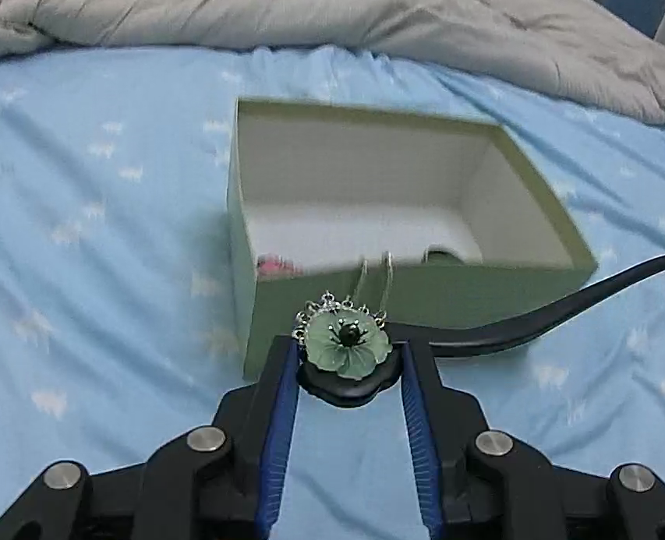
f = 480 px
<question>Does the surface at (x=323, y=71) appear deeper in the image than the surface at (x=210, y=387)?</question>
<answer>Yes.</answer>
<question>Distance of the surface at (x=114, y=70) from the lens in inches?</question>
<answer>21.4</answer>
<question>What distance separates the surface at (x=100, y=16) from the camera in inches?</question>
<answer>21.6</answer>
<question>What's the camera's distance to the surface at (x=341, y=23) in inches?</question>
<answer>26.3</answer>
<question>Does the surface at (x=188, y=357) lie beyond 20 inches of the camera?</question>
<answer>No.</answer>
